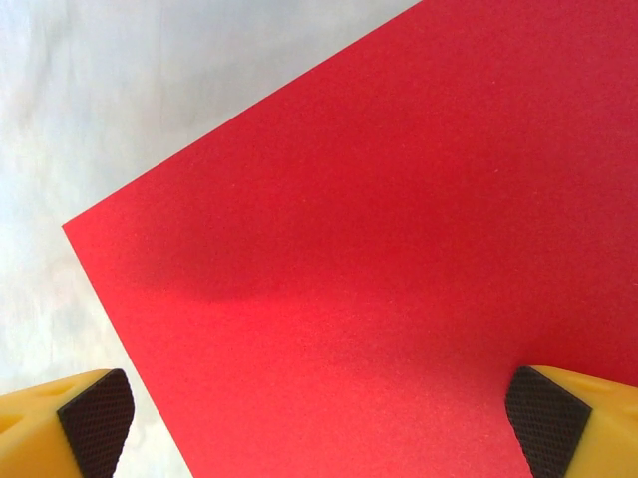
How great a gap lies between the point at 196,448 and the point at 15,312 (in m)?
0.08

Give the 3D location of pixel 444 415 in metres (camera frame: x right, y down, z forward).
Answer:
(0.033, 0.045, 0.100)

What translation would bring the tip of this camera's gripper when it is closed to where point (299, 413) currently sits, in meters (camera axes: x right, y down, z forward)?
(-0.006, 0.014, 0.018)

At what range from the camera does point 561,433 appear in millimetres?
74

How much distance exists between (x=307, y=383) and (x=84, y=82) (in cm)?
10.4

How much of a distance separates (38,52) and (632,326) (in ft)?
0.54

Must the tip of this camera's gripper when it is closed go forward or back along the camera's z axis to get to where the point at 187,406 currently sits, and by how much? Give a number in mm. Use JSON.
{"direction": "forward", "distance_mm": 29}

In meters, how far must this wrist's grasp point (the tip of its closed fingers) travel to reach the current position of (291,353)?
0.02

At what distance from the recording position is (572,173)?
8.0 cm

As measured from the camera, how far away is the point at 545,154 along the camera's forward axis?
0.265 feet

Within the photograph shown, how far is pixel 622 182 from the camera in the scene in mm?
78

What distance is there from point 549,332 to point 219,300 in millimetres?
83

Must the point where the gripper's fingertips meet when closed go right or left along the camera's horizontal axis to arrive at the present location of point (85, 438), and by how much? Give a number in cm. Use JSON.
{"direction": "left", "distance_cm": 4.6}

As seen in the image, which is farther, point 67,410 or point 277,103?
point 277,103

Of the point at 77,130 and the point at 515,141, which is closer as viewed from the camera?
the point at 515,141

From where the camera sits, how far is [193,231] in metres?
0.11

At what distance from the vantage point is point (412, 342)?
0.10 metres

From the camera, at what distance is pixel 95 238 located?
119mm

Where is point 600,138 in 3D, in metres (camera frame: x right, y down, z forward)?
(0.057, -0.020, 0.077)

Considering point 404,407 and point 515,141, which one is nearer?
point 515,141

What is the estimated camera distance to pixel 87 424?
7.7 cm

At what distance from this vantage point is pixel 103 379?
0.270 ft

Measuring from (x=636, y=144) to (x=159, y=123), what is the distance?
0.11 meters

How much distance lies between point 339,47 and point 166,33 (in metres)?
0.04

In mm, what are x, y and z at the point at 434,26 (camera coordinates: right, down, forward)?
(25, -45, 81)
